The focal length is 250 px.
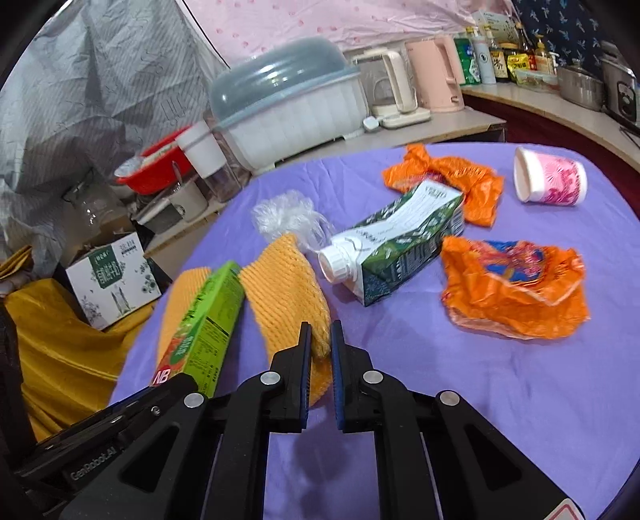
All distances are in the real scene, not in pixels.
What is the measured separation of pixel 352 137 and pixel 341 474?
66.1cm

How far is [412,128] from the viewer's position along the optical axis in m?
0.513

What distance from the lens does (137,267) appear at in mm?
587

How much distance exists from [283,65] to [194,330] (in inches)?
24.76

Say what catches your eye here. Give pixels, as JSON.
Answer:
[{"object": "orange foam net", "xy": [286, 288]}]

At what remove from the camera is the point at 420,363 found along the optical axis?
0.144 m

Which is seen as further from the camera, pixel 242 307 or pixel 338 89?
pixel 338 89

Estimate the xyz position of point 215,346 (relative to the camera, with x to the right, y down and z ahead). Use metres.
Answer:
(-0.081, 0.059, 0.171)

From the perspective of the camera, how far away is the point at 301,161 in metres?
0.573

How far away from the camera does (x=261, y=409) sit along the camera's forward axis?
6.4 centimetres

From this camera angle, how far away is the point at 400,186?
26.8 centimetres

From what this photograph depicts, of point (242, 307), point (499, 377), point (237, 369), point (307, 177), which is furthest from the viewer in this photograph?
point (307, 177)

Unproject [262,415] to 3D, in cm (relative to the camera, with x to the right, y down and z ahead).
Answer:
(-1.8, 4.3, 6.3)

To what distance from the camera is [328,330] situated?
0.125 m

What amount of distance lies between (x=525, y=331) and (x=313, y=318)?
0.450 feet

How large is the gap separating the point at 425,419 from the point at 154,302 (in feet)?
2.573

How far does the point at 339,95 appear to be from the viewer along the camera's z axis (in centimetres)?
48.1

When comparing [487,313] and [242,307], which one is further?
[242,307]
